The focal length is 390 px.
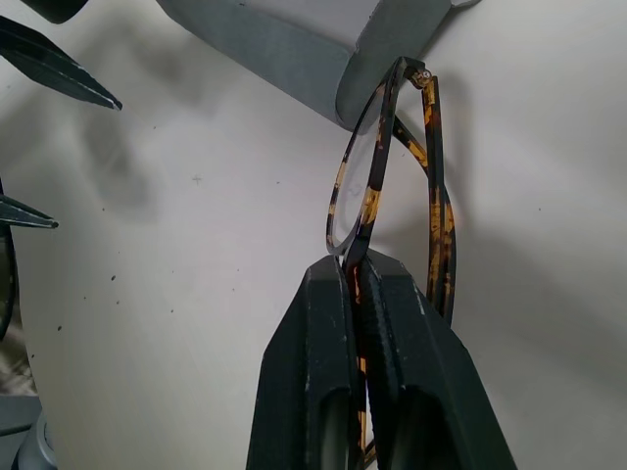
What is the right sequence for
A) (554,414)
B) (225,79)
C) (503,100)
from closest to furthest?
(554,414) → (503,100) → (225,79)

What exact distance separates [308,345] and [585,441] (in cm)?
7.3

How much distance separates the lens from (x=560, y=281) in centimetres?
10.1

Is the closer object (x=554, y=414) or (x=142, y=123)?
(x=554, y=414)

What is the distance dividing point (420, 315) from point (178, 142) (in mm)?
163

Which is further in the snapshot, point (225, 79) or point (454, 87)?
point (225, 79)

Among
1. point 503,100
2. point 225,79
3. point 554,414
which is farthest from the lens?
point 225,79

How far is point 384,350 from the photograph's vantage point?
0.064 m

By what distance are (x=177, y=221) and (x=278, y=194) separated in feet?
0.173

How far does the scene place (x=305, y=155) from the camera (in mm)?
154

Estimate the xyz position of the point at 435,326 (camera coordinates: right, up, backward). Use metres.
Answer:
(0.022, -0.016, -0.066)

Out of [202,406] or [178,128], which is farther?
[178,128]

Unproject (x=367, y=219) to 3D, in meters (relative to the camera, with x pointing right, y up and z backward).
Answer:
(0.014, 0.004, -0.089)

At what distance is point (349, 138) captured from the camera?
148 millimetres

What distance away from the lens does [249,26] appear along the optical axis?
150 millimetres

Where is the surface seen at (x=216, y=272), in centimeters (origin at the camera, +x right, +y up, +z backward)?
(-3.7, -1.5, -15.5)

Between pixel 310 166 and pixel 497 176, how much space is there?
0.220ft

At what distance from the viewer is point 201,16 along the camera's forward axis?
6.91 inches

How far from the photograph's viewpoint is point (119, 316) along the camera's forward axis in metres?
0.172

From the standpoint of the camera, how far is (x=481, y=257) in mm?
110

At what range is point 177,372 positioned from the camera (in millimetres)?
147
